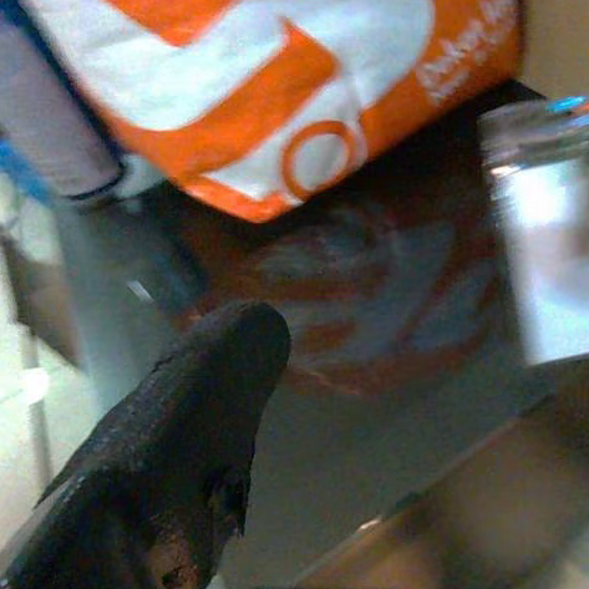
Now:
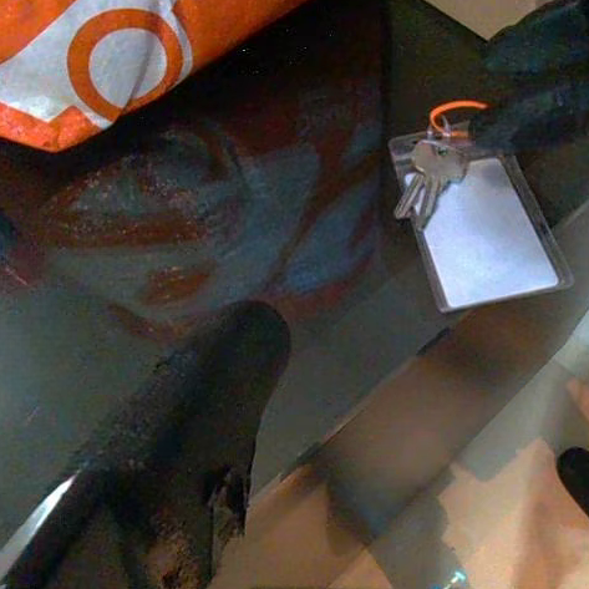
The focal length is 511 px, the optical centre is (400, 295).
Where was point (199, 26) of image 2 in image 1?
[375, 130]
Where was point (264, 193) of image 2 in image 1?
[407, 264]
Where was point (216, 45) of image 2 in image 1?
[385, 143]
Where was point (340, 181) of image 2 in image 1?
[471, 258]
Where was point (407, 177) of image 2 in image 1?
moved
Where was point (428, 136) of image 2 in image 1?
moved
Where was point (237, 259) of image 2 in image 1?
[378, 315]
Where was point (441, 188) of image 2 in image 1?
moved
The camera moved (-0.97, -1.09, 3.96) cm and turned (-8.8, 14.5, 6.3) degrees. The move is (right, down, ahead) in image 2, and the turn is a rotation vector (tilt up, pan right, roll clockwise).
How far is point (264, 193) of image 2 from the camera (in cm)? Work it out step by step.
In image 1: (407, 264)
Lens distortion: small
Without the rotation = (407, 264) rotated by (8.8, -14.5, -6.3) degrees = (266, 188)
Disparity in y = 188 − 193 = -5 px, too small to triangulate
Depth ≈ 27.5 cm
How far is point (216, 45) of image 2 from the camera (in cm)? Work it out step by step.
In image 1: (385, 143)
Lens distortion: small
Without the rotation = (385, 143) rotated by (8.8, -14.5, -6.3) degrees = (223, 53)
Disparity in y = 53 − 45 = 8 px, too small to triangulate
Depth ≈ 30.8 cm
